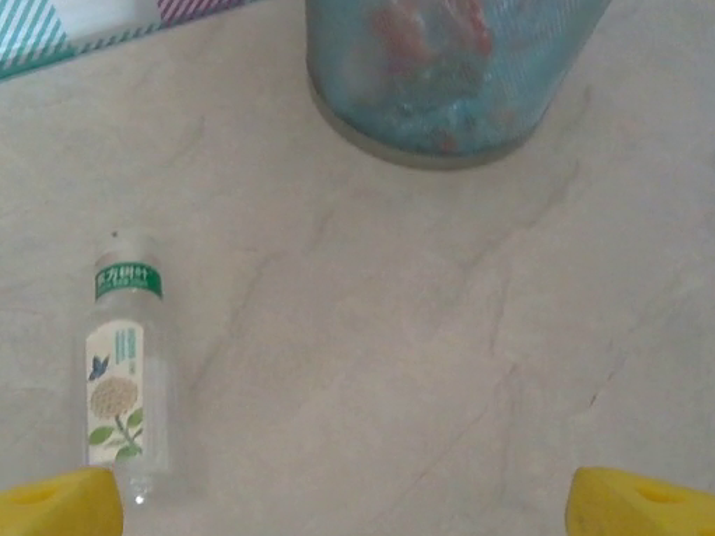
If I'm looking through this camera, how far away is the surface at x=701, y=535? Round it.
approximately 7 cm
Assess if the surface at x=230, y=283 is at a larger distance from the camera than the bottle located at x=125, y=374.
yes
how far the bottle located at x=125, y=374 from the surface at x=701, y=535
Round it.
approximately 27 cm
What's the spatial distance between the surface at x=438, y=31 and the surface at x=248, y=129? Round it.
approximately 19 cm
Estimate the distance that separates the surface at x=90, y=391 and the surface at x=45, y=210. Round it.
approximately 19 cm
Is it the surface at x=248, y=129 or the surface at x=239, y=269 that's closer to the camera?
the surface at x=239, y=269
